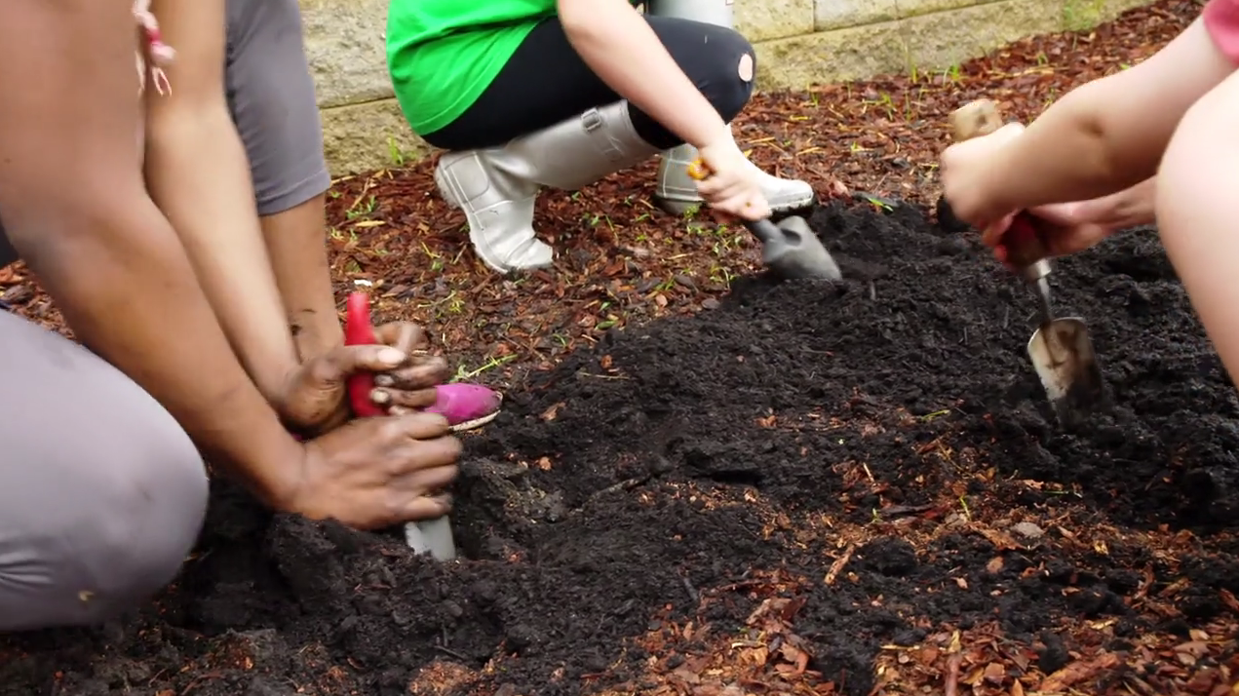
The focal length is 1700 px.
(1) How far is the white rubber boot located at (x=531, y=169) away from the red trowel handle located at (x=1023, y=223)? Round it.
Solution: 0.7 m
(2) Camera distance of the red trowel handle located at (x=1023, y=223)? Round it.
Solution: 1.4 m
(3) Work out which of the garden trowel located at (x=1032, y=262) and the black legging is closer to the camera.
Solution: the garden trowel
(4) which one closer to camera, the white rubber boot located at (x=531, y=169) or the metal trowel blade located at (x=1066, y=367)?
Solution: the metal trowel blade
(5) The surface at (x=435, y=236): more than 0.98 m from the lens or not?
Solution: yes
(6) What distance separates the surface at (x=450, y=98) from the camera? Round it.
Solution: 1.9 m
(7) Need depth of the surface at (x=1048, y=229) from the camera. Round it.
Solution: 1.4 m
